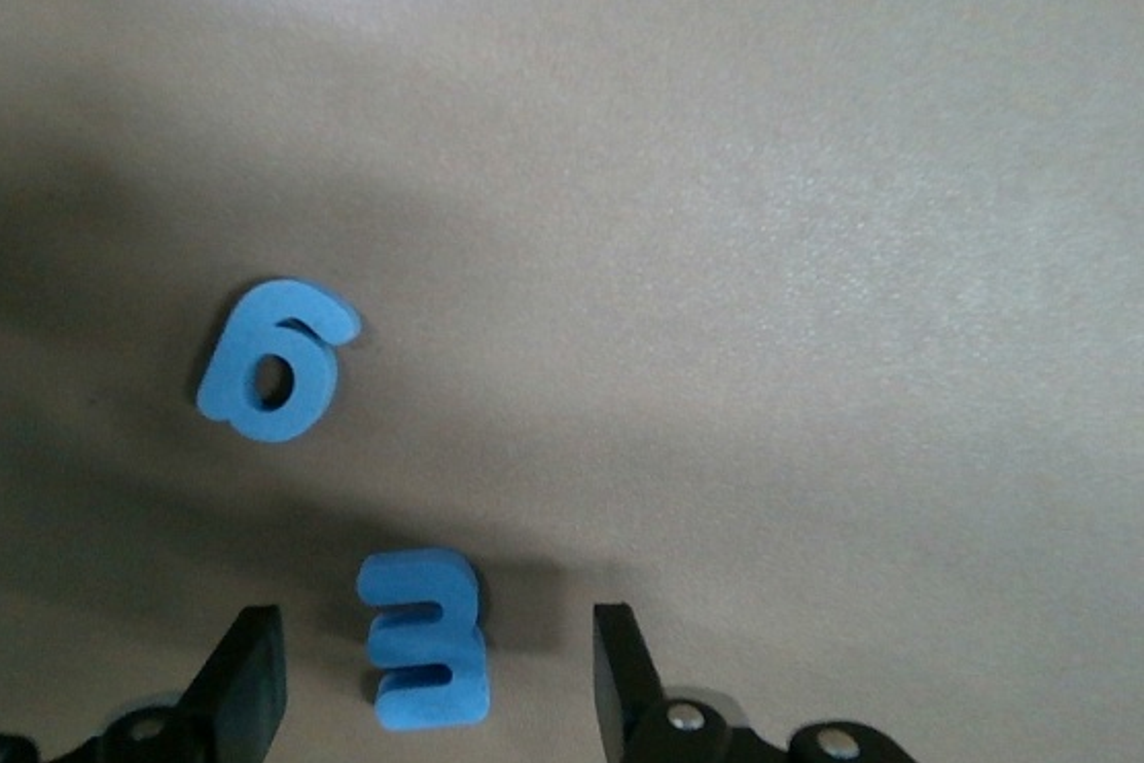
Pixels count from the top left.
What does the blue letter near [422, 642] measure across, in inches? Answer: 0.9 in
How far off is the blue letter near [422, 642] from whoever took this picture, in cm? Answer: 16.4 cm
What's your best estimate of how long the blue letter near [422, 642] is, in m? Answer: 0.038 m
